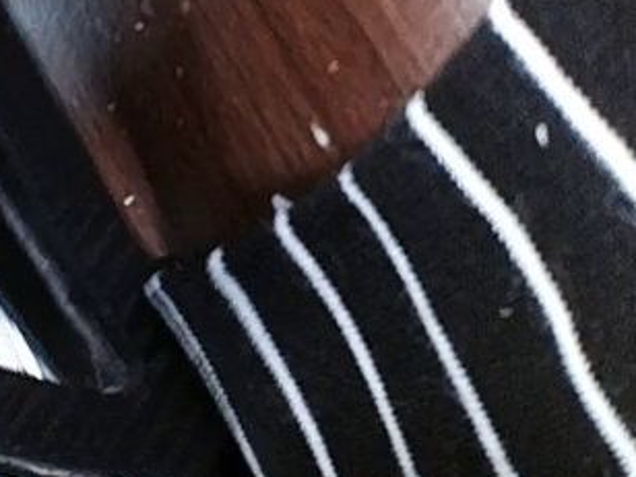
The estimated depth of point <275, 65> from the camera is 7.0 centimeters.
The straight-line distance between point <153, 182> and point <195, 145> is 1.3 centimeters.
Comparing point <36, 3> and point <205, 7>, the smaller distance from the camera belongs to point <205, 7>.
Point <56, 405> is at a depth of 7.4 centimeters.
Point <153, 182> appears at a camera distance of 9.5 centimeters.
